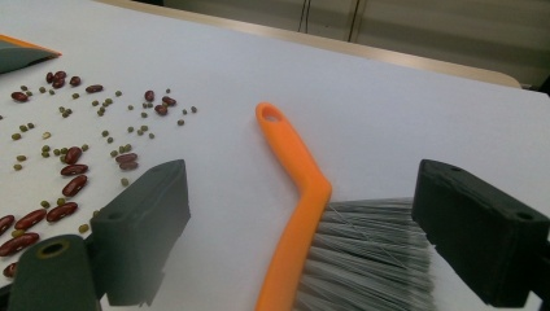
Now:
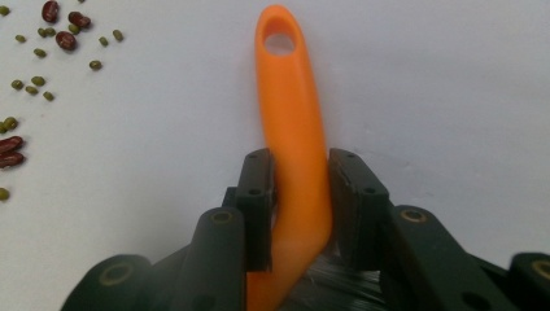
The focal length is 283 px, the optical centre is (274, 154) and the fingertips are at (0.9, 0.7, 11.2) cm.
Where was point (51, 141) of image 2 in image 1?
[154, 158]
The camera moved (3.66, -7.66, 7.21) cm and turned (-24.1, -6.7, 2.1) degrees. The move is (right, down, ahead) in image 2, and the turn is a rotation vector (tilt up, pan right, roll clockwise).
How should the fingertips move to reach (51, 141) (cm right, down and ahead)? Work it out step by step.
Same point in image 1: (154, 158)
Lens distortion: small
Corrected for the turn = (154, 158) rotated by (24.1, 6.7, -2.1) degrees = (182, 39)
Shift in x = 182 - 51 = 131 px
Pixels from centre = 182 - 274 = -92 px
Depth = (focal length × move right - pixels from centre × move ahead) / shift = (283 × 3.66 - (-92) × 7.21) / 131 = (1035.78 - (-663.32)) / 131 = 1699.1 / 131 = 13.0 cm
Right of the camera ≈ -10.4 cm
Down from the camera ≈ -0.6 cm
From the fingertips = (right, down, depth) - fingertips = (-10.4, -0.6, 13.0) - (0.9, 0.7, 11.2) = (-11.3, -1.3, 1.8) cm
Between the fingers? no
